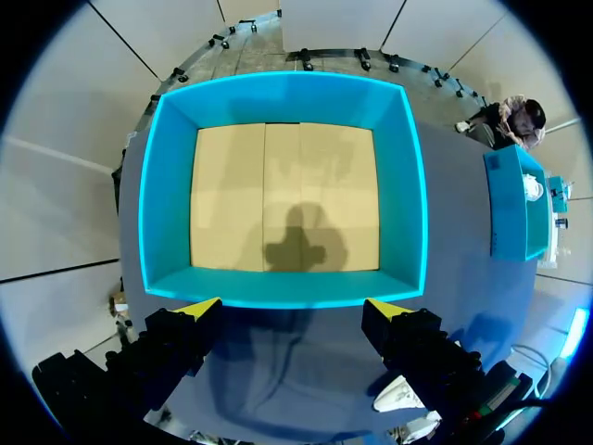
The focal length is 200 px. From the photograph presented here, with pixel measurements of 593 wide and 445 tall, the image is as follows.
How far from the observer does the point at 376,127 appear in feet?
1.038

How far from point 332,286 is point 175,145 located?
33.7 centimetres

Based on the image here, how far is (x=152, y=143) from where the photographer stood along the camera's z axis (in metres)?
0.206

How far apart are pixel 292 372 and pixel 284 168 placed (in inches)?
16.58

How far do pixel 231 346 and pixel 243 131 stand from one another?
43.6cm

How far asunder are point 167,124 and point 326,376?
58.0 centimetres

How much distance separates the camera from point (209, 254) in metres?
0.338

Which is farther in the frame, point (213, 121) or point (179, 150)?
point (213, 121)

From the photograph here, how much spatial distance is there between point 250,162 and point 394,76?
170.2cm

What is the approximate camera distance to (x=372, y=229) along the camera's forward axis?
0.340m

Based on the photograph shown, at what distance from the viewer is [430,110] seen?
1134mm

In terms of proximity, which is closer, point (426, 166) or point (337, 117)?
point (337, 117)

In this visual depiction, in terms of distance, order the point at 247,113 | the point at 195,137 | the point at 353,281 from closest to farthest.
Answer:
the point at 353,281, the point at 247,113, the point at 195,137

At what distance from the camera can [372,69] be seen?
3.743ft

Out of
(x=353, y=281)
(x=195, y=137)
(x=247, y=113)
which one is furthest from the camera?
(x=195, y=137)

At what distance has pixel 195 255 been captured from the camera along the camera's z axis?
0.338m

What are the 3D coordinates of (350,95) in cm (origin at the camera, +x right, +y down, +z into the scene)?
(8.6, -20.0, 24.2)

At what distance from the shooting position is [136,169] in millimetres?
342

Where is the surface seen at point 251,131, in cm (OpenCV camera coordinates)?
(-8.2, -18.3, 33.7)

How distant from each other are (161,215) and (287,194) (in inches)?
8.42

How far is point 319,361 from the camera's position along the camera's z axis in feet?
1.125

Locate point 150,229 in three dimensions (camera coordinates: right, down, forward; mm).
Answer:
(-201, 3, 220)
